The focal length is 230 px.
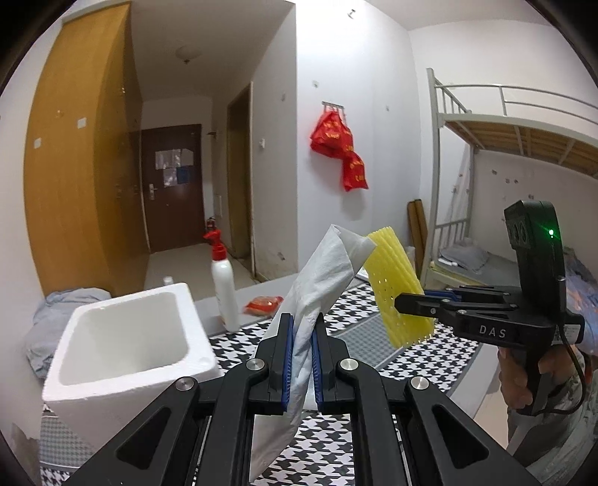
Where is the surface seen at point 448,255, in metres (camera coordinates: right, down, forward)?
(1.092, -0.038, 1.454)

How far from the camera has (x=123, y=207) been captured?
164.2 cm

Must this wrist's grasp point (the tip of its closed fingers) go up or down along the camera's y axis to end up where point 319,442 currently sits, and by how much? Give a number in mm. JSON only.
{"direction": "down", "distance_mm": 190}

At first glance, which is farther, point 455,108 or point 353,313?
point 455,108

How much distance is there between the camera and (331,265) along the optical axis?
119 mm

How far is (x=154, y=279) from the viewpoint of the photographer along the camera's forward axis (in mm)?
2355

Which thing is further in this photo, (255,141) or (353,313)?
(255,141)

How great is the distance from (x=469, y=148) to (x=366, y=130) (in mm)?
1117

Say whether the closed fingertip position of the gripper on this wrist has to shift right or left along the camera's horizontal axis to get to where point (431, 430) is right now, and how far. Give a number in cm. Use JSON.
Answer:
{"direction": "right", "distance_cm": 3.7}

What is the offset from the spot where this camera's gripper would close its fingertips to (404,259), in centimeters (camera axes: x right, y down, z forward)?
(9.7, -3.6, 6.8)

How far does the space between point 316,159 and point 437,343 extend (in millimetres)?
1387

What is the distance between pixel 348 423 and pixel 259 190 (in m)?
1.95

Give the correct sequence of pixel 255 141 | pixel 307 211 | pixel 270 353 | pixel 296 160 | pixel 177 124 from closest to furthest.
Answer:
pixel 270 353, pixel 296 160, pixel 307 211, pixel 255 141, pixel 177 124

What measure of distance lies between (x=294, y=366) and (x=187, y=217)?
3.92 m

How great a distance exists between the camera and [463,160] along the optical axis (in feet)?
5.63

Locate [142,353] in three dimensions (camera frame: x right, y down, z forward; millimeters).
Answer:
(-226, 133, 253)

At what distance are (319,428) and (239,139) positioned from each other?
2918 mm

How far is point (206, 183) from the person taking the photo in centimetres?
346.5

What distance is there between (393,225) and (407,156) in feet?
2.48

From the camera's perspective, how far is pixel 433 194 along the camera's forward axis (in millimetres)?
1266

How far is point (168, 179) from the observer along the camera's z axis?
3.08 meters

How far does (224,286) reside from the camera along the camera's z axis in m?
0.40

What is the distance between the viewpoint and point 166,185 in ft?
10.17

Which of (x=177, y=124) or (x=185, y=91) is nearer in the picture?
(x=185, y=91)

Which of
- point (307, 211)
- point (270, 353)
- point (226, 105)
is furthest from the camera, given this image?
point (226, 105)

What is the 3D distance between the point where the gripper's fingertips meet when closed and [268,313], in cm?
36.7

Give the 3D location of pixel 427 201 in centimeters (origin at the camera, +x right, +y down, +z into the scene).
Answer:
(140.7, -65.5, 222.3)
